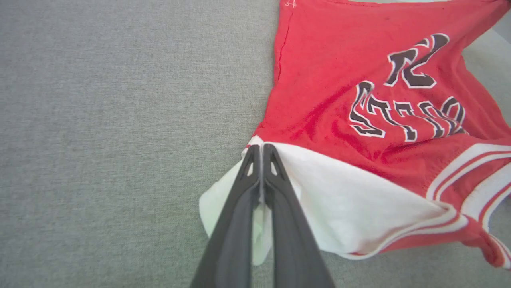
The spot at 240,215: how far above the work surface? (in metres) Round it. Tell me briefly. The spot at 240,215 is 0.07 metres above the work surface.
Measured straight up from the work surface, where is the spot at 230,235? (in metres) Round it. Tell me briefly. Measured up from the work surface, the spot at 230,235 is at 0.08 metres.
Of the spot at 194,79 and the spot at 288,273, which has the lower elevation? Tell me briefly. Of the spot at 194,79 and the spot at 288,273, the spot at 194,79 is lower.
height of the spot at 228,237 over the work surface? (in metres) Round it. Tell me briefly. Measured up from the work surface, the spot at 228,237 is at 0.08 metres.
